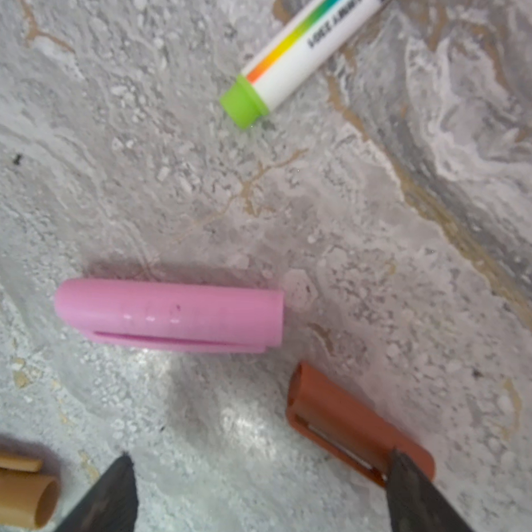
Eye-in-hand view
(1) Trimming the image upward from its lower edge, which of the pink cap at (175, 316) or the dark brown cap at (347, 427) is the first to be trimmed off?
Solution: The dark brown cap.
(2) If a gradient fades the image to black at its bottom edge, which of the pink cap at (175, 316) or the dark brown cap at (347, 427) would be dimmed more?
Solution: The dark brown cap.
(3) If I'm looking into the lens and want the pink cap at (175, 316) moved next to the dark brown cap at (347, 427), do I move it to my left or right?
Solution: Left.
